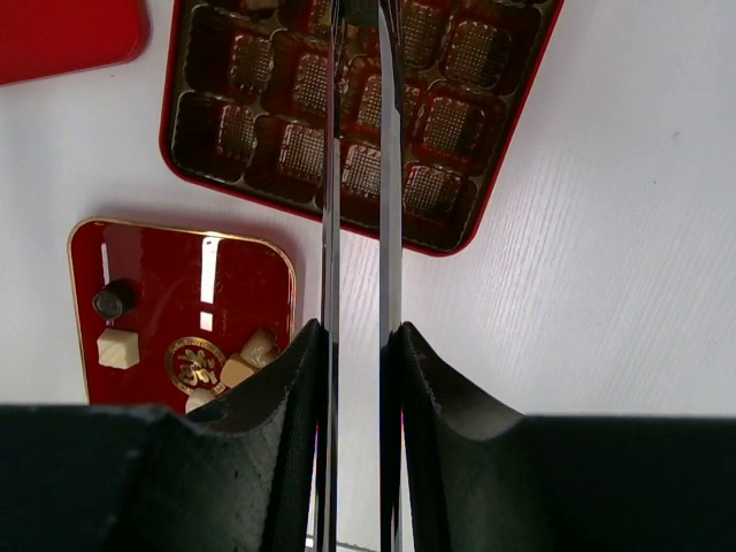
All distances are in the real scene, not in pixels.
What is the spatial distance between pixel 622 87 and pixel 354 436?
30.9 centimetres

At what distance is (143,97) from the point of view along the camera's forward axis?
0.294m

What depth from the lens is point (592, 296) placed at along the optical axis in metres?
0.305

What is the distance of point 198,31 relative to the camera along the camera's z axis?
235mm

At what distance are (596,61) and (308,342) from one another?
248 millimetres

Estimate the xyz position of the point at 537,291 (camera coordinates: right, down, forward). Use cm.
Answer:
(11.5, 1.1, 30.8)

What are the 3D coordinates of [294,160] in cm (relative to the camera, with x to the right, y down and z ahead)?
(-4.8, -7.4, 29.1)

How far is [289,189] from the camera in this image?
10.65 inches

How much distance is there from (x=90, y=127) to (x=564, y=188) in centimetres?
31.8

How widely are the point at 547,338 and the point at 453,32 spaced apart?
0.210 meters

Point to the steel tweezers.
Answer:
(331, 230)

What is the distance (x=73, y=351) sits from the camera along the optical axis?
1.213 ft

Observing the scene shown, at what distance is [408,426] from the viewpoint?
3.96 inches

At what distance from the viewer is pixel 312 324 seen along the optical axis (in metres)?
0.137

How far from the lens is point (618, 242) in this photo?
11.46 inches

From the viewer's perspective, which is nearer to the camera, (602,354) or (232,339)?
(602,354)

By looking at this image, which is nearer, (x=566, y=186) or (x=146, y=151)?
(x=566, y=186)

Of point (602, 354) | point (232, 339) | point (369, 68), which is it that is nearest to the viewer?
point (369, 68)
